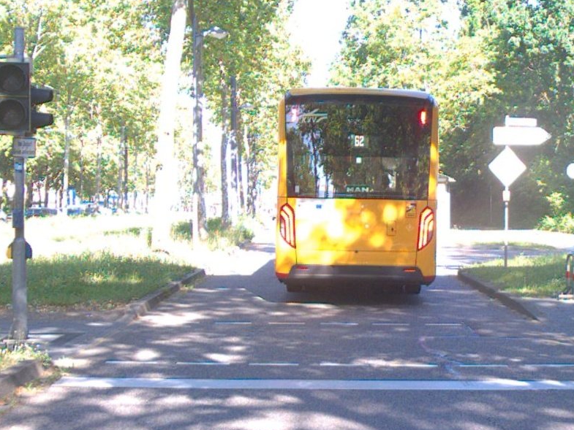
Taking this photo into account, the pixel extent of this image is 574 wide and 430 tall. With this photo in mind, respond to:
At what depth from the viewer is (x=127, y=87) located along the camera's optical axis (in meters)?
75.6

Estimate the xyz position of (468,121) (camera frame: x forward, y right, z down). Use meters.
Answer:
(65.64, 10.17, -5.02)

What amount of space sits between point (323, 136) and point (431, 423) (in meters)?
9.60

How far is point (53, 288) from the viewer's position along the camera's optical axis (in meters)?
19.9

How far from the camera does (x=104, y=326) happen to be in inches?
597

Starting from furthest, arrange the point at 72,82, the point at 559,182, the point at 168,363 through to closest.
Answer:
the point at 72,82, the point at 559,182, the point at 168,363

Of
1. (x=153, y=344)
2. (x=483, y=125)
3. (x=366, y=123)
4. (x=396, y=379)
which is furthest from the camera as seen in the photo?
(x=483, y=125)

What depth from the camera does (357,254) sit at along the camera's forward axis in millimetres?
17854

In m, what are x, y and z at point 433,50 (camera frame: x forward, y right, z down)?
(55.17, 6.90, -7.43)

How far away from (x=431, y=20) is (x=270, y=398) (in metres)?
55.3

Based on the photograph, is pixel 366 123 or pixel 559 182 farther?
pixel 559 182

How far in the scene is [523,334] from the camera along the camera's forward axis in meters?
14.5

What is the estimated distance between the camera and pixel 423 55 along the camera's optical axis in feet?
219

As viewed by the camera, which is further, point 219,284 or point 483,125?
point 483,125

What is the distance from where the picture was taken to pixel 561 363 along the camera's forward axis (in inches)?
465

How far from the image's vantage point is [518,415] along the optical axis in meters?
8.80

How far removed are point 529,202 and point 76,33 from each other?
2668 cm

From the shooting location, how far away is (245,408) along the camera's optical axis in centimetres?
915

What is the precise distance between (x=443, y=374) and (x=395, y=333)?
3.64 metres

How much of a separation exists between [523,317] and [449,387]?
264 inches

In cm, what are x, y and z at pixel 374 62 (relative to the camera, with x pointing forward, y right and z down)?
(6390, 473, -793)

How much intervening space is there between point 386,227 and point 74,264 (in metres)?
8.86

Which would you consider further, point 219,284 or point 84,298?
point 219,284
